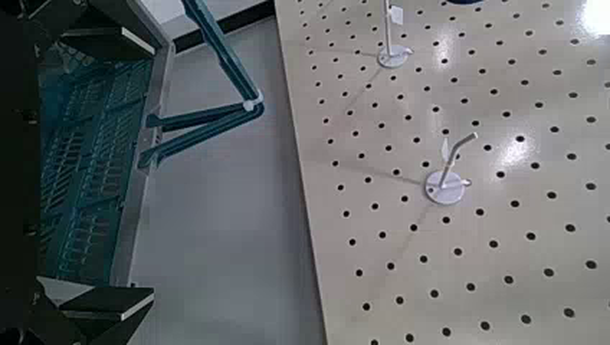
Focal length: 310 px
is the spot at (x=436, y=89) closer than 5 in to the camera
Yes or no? no
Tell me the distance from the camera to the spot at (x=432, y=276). 10.4 in
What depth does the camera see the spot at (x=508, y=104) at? 11.9 in
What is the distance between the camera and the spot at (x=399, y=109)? 13.3 in
